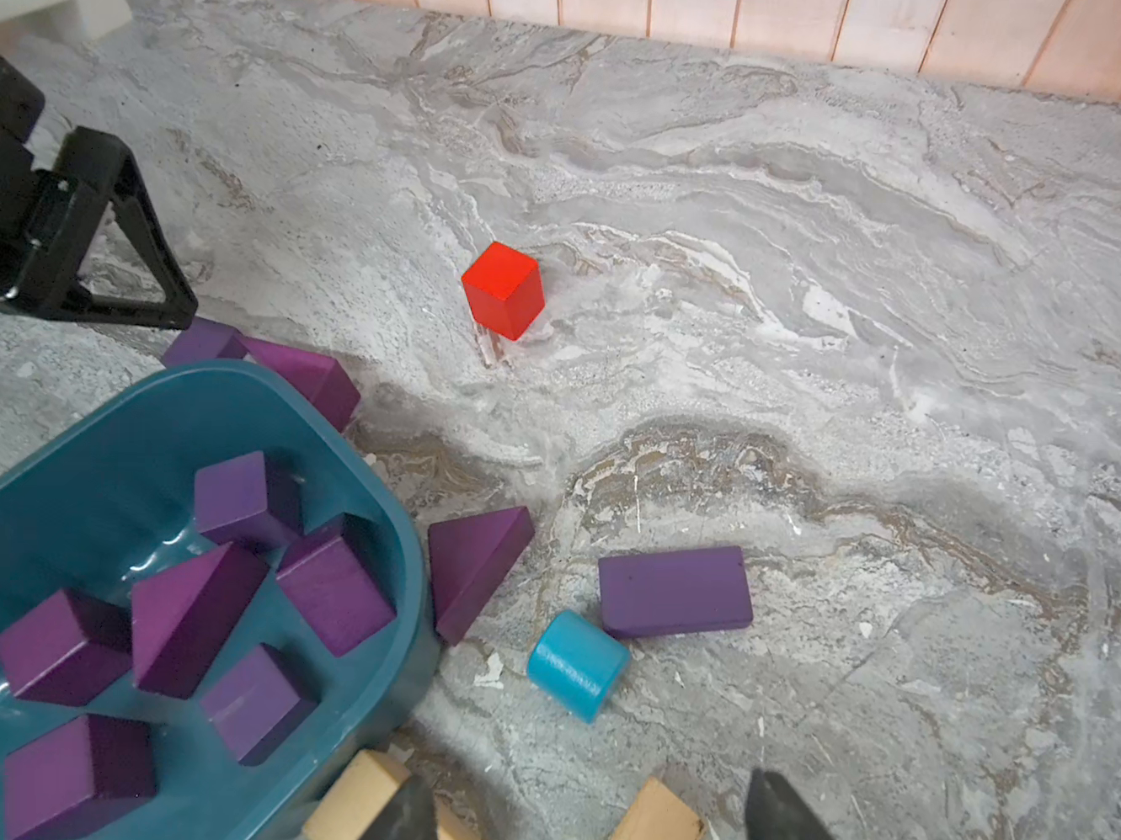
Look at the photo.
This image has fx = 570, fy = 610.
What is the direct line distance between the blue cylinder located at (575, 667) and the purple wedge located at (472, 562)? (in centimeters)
5.7 centimeters
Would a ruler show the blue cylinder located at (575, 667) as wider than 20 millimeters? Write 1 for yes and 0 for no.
1
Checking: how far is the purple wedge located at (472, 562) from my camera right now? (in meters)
0.227 meters
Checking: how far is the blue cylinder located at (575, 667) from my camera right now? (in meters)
0.207 meters
